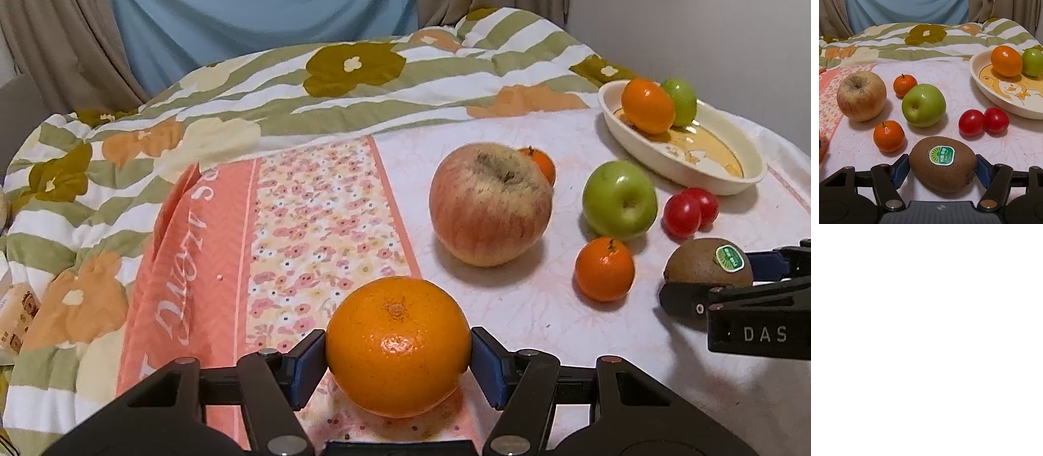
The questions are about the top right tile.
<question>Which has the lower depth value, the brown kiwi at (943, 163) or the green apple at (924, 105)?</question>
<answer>The brown kiwi is nearer.</answer>
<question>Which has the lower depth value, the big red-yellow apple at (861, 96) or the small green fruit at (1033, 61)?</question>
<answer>The big red-yellow apple is nearer.</answer>
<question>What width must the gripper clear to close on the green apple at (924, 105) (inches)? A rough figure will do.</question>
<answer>I'd say 2 inches.</answer>
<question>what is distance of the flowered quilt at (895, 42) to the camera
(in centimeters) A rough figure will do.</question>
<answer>Looks like 87 centimeters.</answer>
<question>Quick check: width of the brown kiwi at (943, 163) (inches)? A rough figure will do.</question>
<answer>Somewhere near 2 inches.</answer>
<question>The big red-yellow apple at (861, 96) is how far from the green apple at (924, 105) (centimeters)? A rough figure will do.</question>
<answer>It comes to 8 centimeters.</answer>
